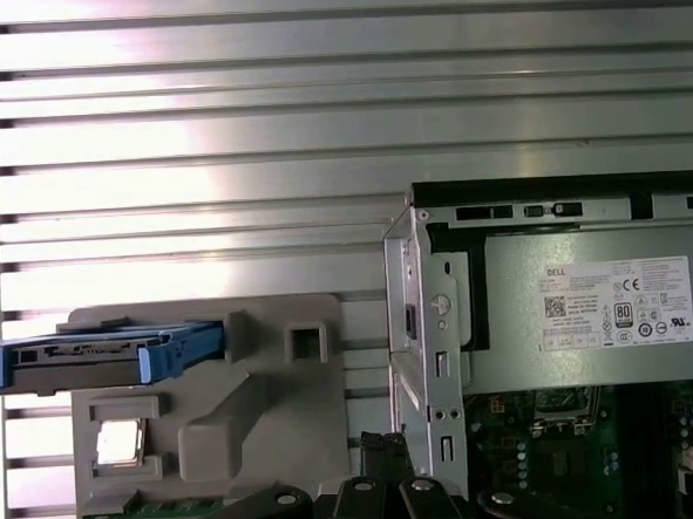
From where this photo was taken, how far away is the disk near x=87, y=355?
225 mm
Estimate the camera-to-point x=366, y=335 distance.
379 mm
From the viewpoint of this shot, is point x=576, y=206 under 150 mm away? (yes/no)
No
